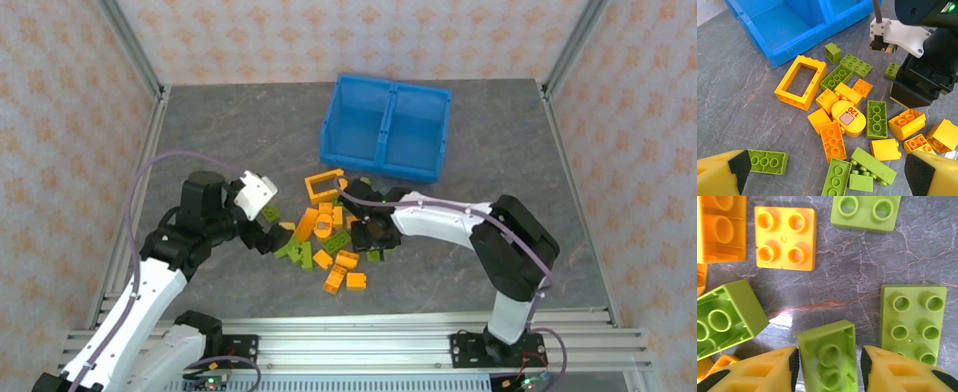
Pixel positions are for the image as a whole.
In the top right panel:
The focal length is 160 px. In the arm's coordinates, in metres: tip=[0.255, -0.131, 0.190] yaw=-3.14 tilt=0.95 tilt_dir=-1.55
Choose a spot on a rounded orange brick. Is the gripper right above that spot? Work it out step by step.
Rounded orange brick: pixel (848, 118)
Going straight down, the gripper lands at: (832, 175)
Offset right in the picture ≈ 0.029 m
Offset up in the picture ≈ 0.082 m
Picture right, in the arm's axes = (cos(yaw), sin(yaw)) = (cos(-3.14), sin(-3.14)) = (-1.000, -0.002)
Picture up, in the arm's axes = (-sin(yaw), cos(yaw)) = (0.002, -1.000)
Move = offset right × picture right + offset up × picture up = 0.029 × (-1.000, -0.002) + 0.082 × (0.002, -1.000) = (-0.029, -0.082) m
Target = tip + move = (0.255, -0.131) + (-0.029, -0.082) = (0.226, -0.213) m
Distance to move = √((-0.029)² + (-0.082)²) = 0.087 m
Lined up (within 0.02 m)? 0.087 ≥ 0.02, so no
